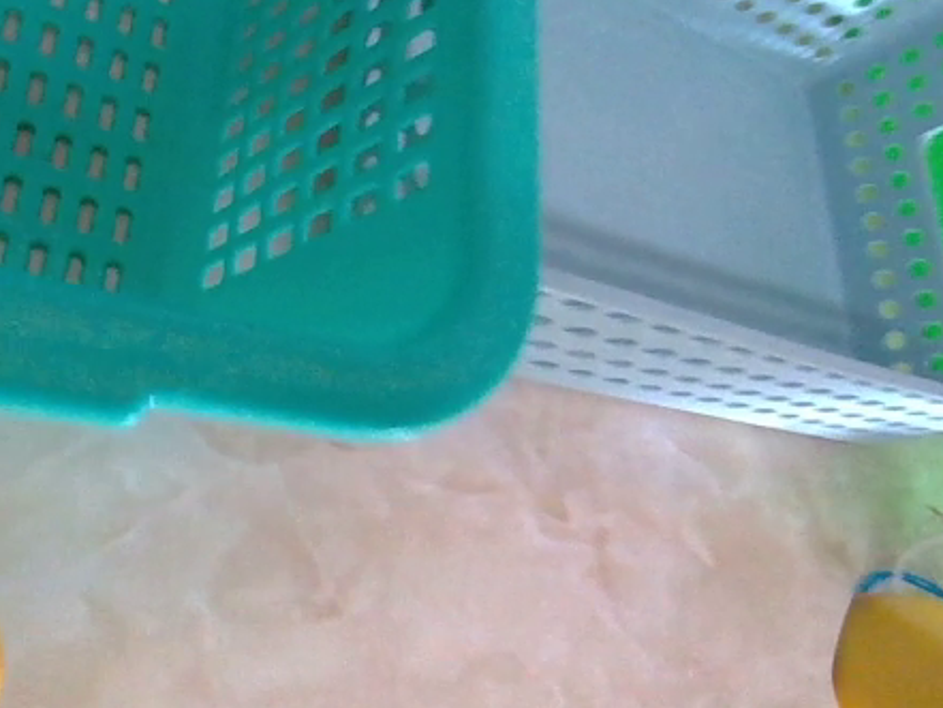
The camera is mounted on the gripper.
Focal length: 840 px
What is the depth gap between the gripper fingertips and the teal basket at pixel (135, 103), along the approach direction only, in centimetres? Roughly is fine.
16 cm
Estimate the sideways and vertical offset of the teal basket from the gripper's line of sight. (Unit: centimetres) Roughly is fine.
7 cm to the left; 3 cm up
